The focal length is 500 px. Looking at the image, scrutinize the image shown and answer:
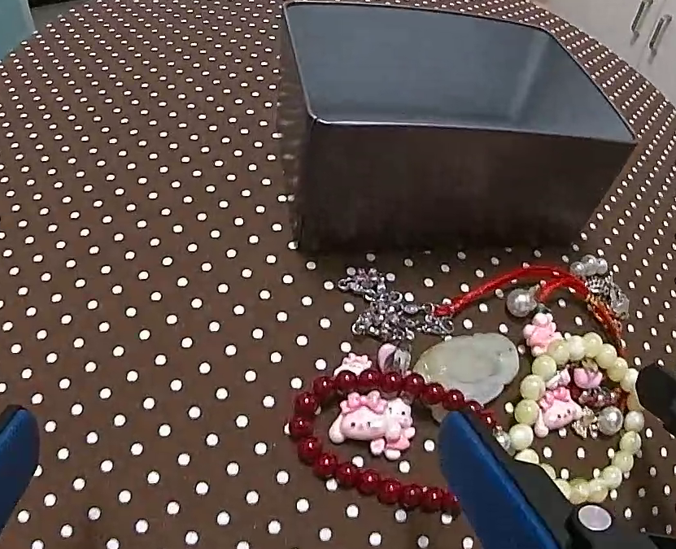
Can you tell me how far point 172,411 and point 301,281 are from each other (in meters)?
0.072

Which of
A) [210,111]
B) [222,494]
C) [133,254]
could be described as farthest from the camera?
[210,111]

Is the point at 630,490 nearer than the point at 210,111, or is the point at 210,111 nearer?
the point at 630,490

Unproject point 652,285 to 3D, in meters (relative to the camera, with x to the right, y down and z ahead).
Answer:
(0.170, 0.006, 0.229)

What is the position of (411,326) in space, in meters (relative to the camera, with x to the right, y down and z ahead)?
(0.029, 0.020, 0.193)

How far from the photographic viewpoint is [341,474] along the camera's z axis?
152 mm

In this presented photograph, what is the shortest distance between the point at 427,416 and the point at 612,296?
117 mm

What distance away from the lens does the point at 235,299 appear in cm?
18.8

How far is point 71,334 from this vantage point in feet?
0.549

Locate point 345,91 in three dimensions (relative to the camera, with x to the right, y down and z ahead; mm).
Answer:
(6, -94, 247)

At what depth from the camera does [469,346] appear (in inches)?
7.15

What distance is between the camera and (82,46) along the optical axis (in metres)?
0.282

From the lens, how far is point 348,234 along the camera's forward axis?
19.9 cm

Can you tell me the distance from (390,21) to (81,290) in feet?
0.608

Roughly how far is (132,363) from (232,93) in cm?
16.6

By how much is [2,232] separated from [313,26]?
17.3 cm

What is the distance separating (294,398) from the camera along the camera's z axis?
0.552 ft

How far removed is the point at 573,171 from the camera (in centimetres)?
18.6

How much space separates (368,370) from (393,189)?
65 mm

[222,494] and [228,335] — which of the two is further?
[228,335]

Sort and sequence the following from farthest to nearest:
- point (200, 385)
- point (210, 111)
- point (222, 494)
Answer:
1. point (210, 111)
2. point (200, 385)
3. point (222, 494)

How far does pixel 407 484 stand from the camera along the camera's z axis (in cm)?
15.7

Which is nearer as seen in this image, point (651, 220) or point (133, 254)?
point (133, 254)
